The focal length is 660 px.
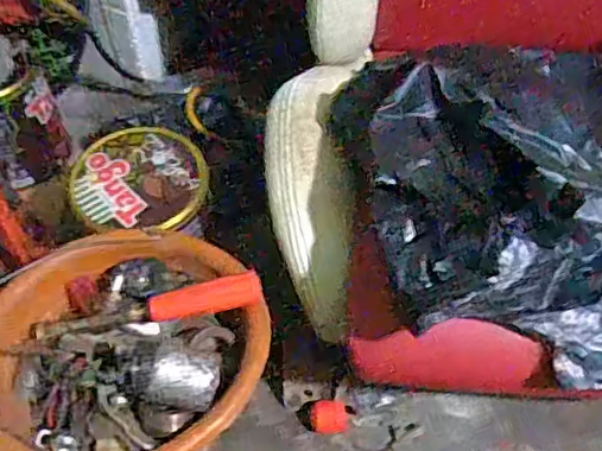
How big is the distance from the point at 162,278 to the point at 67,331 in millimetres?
98

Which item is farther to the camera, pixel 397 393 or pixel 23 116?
pixel 23 116

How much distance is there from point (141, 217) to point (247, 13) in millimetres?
434

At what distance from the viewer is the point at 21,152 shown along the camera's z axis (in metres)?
0.856

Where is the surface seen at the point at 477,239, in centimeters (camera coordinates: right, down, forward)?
(14.9, 1.1, 55.2)

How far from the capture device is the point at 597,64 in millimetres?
695

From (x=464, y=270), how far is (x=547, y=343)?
3.42 inches

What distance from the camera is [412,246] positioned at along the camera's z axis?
0.549 metres

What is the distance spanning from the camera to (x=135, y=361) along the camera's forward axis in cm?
54.4

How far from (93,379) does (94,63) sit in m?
0.514

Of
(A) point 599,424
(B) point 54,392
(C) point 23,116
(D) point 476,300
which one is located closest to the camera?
(D) point 476,300

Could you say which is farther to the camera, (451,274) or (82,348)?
(82,348)

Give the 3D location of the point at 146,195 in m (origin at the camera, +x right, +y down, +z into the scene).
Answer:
(-0.163, -0.032, 0.707)

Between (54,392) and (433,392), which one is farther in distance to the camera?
(433,392)

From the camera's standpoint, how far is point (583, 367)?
51.3 cm

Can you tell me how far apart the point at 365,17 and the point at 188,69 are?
39.6 cm

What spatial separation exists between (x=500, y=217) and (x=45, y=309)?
0.431 meters

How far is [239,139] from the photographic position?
955 mm

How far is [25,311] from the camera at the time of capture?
63.5 cm

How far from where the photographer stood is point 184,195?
0.710m

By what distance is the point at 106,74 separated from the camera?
0.961m

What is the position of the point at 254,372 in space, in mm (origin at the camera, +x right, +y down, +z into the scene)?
(-40, 126, 571)

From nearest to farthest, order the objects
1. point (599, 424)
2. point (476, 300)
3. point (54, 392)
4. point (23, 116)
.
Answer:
point (476, 300), point (54, 392), point (599, 424), point (23, 116)
